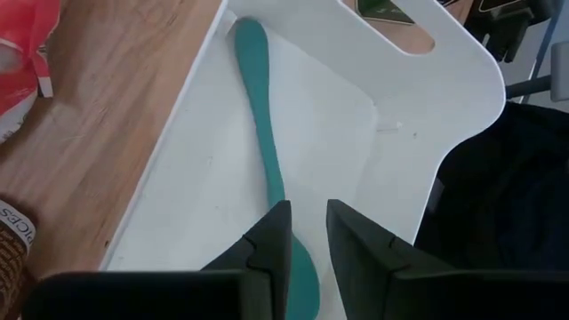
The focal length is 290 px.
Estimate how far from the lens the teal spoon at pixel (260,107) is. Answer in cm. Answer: Approx. 17.2 cm
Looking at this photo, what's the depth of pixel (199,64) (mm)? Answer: Approx. 158 mm
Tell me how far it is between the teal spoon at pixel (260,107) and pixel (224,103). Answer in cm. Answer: Approx. 2.1 cm
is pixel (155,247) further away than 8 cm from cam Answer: Yep
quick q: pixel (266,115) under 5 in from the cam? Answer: Nope
